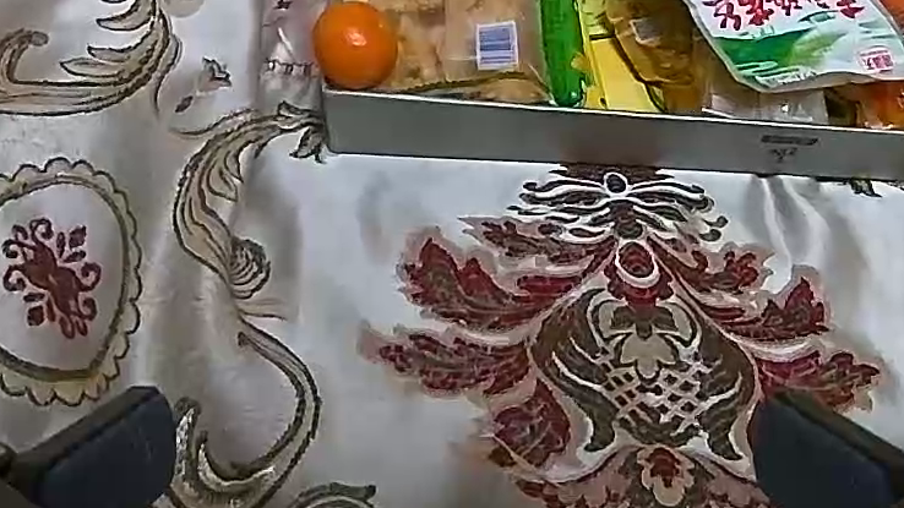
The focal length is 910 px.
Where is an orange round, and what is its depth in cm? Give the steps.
Position in the image: (353, 37)
Edge pixels: (355, 1), (355, 88)
Size in the image = 88 − 1 = 87 px
Physical size ≈ 3.2 cm
Distance = focal length × physical size / size in the image = 910 × 3.2 / 87 = 33.5 cm
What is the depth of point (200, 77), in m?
0.31
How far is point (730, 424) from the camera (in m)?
0.27
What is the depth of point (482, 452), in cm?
24.7
